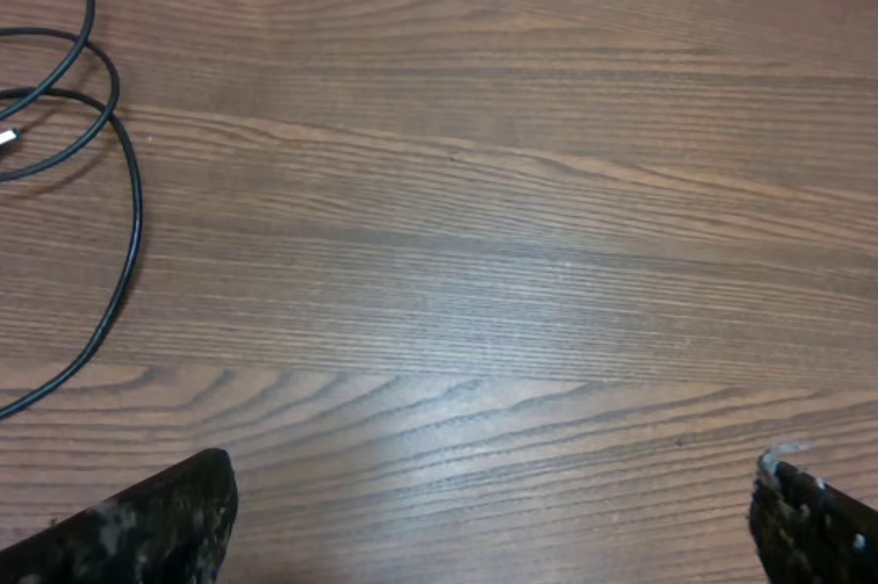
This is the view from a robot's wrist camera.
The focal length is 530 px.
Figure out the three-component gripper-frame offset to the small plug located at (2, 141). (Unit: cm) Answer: left: 27.4; up: 2.1; forward: 22.7
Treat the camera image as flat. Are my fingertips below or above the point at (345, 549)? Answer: above
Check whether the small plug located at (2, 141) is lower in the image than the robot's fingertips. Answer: no
